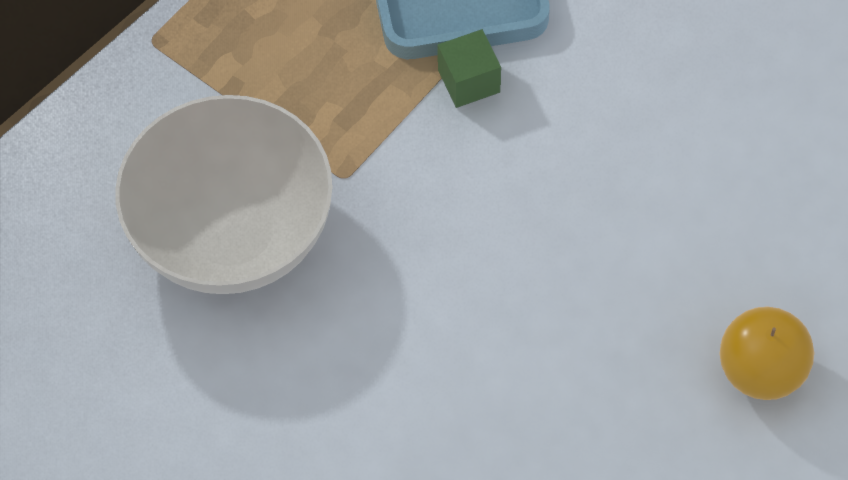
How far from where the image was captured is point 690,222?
1.69 m

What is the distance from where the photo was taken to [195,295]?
5.463ft

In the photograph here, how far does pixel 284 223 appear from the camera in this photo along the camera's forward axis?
1.69 m

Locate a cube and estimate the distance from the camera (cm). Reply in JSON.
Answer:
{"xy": [469, 68], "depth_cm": 170.8}

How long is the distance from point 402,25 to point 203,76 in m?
0.16

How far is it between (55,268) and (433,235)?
11.37 inches

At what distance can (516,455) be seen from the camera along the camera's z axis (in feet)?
5.26

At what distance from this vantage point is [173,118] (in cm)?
166.6

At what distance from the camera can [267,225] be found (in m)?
1.69

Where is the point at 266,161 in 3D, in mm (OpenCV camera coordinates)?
(-121, -60, 1696)

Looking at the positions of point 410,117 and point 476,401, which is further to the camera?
point 410,117

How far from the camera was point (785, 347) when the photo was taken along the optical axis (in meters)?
1.57

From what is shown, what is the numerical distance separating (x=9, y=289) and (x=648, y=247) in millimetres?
486

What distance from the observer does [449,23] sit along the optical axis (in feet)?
5.80

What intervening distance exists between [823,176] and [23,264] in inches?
24.34

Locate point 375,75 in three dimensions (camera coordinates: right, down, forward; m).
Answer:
(-0.039, -0.131, 1.751)

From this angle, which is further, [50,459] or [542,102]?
[542,102]
